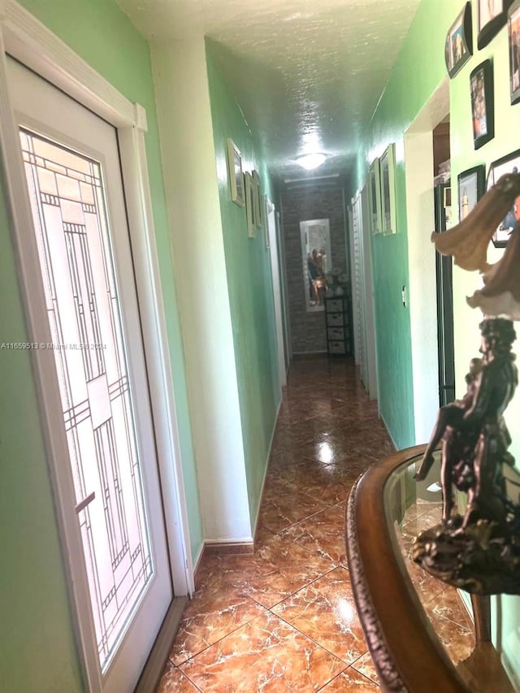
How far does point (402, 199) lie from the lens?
2590 mm

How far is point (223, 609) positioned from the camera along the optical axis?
2.08 meters

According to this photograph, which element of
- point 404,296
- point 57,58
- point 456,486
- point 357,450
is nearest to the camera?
point 456,486

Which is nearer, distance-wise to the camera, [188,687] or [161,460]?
[188,687]

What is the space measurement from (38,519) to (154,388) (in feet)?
2.98

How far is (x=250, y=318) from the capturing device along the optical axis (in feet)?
9.77

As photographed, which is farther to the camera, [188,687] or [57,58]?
[188,687]

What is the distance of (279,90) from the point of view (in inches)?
110

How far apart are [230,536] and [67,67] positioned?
2091mm

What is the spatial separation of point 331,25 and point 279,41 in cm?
24

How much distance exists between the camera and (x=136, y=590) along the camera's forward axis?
6.00ft

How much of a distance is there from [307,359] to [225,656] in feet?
17.8

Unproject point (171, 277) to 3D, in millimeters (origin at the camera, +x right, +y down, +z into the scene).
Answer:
(-401, -311, 2205)

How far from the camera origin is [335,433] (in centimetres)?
402

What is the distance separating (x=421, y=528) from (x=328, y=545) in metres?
1.51

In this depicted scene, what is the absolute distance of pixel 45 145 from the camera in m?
1.38

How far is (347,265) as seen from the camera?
7.14 metres

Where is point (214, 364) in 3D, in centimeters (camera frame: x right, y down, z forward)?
(-22, 8, 232)

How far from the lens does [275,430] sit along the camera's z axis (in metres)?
4.16

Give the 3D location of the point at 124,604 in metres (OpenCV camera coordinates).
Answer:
(-0.48, 0.91, 1.73)

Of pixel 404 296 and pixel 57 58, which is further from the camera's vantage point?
pixel 404 296

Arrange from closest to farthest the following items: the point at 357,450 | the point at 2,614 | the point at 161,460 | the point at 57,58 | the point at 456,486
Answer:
the point at 456,486 → the point at 2,614 → the point at 57,58 → the point at 161,460 → the point at 357,450

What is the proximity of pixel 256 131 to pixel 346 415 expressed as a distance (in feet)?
8.22
